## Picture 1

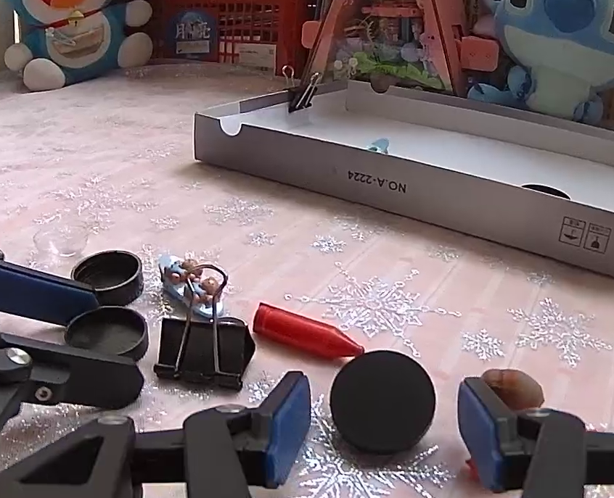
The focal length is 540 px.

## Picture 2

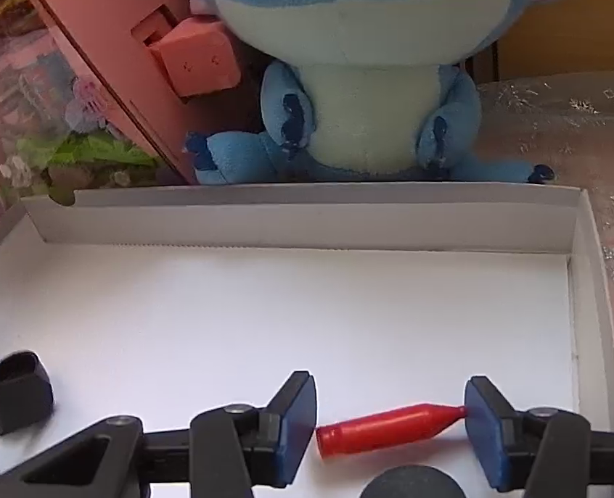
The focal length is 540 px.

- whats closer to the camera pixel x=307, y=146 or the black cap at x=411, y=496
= black cap at x=411, y=496
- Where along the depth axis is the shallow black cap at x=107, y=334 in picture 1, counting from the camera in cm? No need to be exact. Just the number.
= 20
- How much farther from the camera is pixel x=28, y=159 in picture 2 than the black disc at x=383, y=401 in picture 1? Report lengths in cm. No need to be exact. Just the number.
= 15
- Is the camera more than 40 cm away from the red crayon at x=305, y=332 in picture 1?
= no
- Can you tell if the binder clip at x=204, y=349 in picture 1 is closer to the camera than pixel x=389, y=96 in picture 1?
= yes
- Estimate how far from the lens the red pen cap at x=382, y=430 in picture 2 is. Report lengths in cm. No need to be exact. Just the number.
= 16
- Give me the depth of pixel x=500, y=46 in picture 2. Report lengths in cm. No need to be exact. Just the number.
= 27
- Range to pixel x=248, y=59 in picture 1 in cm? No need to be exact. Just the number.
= 70
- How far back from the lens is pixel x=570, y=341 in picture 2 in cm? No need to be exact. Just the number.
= 17
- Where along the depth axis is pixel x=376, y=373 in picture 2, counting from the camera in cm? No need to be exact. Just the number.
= 18
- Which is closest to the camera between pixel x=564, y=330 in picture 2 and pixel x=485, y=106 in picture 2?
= pixel x=564, y=330 in picture 2
